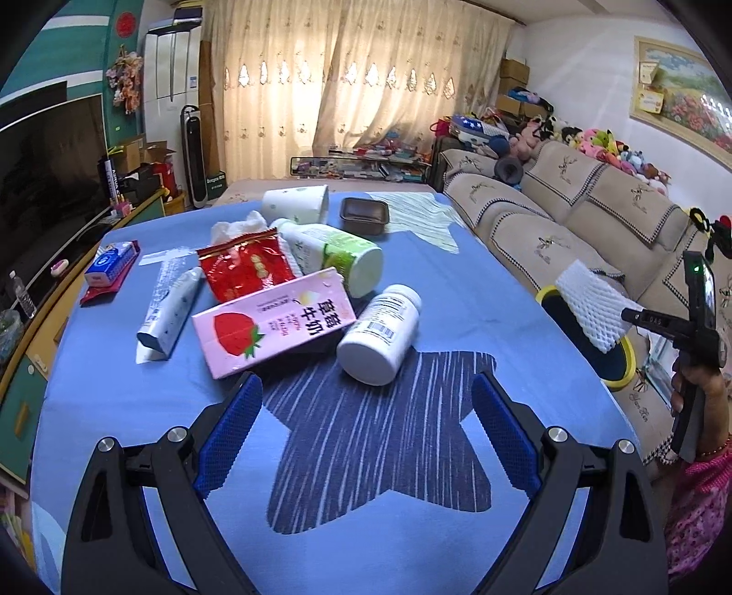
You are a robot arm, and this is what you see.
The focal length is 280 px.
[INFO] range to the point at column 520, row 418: 7.5 centimeters
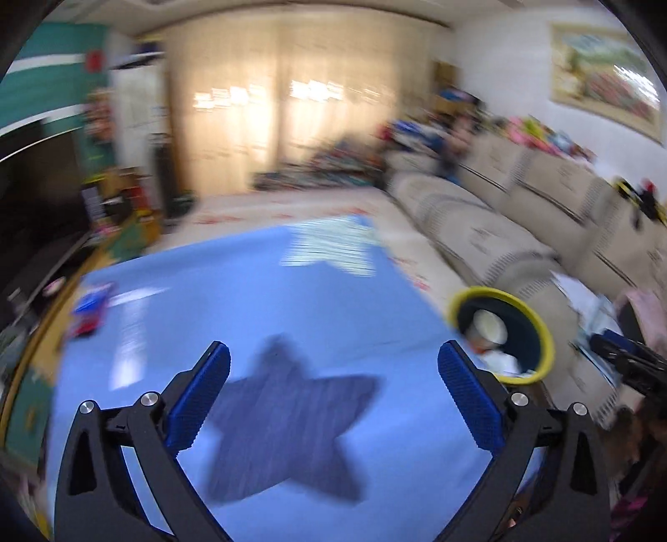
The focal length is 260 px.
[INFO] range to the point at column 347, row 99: 229.5 centimeters
